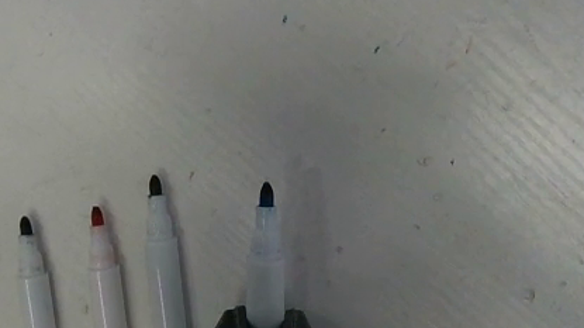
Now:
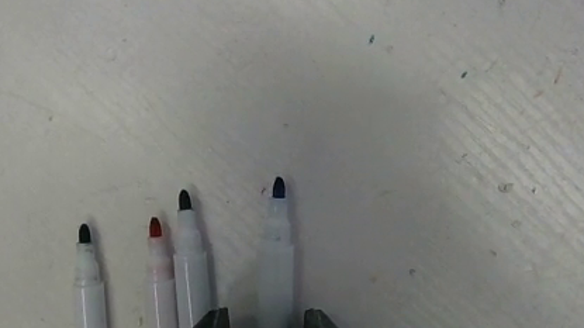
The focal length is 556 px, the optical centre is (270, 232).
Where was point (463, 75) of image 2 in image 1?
[376, 49]
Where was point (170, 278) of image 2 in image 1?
[114, 265]
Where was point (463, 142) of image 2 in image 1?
[380, 118]
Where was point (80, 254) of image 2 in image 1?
[23, 246]
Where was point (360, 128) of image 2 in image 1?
[280, 109]
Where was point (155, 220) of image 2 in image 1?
[96, 208]
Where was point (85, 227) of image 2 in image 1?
[25, 219]
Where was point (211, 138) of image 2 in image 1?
[139, 126]
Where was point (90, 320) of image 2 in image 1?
[37, 309]
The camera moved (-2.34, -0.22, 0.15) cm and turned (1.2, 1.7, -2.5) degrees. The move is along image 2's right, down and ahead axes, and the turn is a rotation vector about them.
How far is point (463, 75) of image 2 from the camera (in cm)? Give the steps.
Match in image 1: (376, 49)
Lens distortion: small
Corrected for the turn = (376, 49) rotated by (-1.2, -1.7, 2.5) degrees = (366, 67)
Disparity in x = 366 - 463 = -97 px
Pixels from centre = 366 - 270 = 96 px
Depth = (focal length * move right - pixels from centre * move ahead) / disparity = (556 * (-2.34) - 96 * 0.15) / (-97) = (-1301.04 - 14.4) / (-97) = -1315.44 / (-97) = 13.6 cm
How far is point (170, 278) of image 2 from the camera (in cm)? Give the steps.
Match in image 1: (114, 265)
Lens distortion: small
Corrected for the turn = (114, 265) rotated by (-1.2, -1.7, 2.5) degrees = (94, 270)
Disparity in x = 94 - 170 = -76 px
Pixels from centre = 94 - 270 = -176 px
Depth = (focal length * move right - pixels from centre * move ahead) / disparity = (556 * (-2.34) - (-176) * 0.15) / (-76) = (-1301.04 - (-26.4)) / (-76) = -1274.64 / (-76) = 16.8 cm
